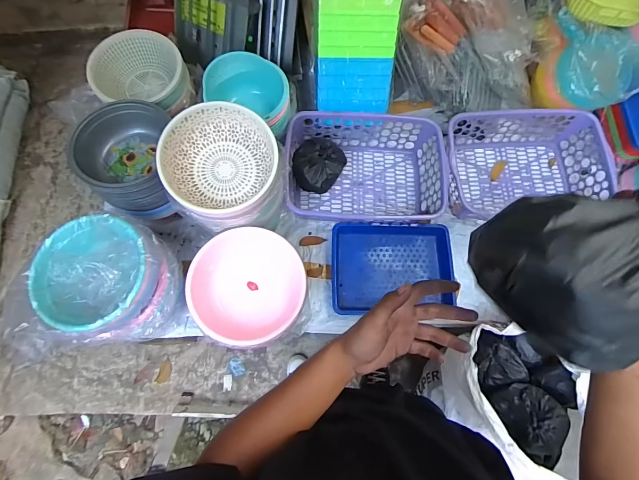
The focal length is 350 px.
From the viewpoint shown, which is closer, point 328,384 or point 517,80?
point 328,384

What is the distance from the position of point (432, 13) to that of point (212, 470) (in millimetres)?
1074

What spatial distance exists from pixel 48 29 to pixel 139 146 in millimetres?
946

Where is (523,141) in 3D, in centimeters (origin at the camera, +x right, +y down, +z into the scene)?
(66.8, -32.0, 114.1)

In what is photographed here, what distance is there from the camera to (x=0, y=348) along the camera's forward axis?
3.808ft

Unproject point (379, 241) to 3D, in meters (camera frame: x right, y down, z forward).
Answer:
(0.179, 0.005, 1.035)

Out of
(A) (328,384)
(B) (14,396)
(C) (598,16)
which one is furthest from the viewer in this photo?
(B) (14,396)

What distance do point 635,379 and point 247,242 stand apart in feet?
2.364

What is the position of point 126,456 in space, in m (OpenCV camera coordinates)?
(-0.652, 0.729, 1.176)

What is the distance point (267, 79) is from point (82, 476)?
1379 millimetres

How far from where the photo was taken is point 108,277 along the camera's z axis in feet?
2.349

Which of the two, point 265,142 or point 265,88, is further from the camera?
point 265,88

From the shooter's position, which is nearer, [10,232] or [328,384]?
[328,384]

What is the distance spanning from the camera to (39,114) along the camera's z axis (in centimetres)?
139.1

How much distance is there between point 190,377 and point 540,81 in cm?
153.1

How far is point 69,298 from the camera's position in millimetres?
749

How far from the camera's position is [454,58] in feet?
3.263

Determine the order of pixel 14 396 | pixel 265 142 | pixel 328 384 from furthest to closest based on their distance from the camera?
1. pixel 14 396
2. pixel 265 142
3. pixel 328 384

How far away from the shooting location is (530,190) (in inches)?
43.63

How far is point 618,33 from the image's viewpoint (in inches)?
37.64

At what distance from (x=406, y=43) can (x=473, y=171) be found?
0.437 m

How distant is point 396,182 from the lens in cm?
110.5

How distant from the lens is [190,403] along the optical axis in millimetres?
1204
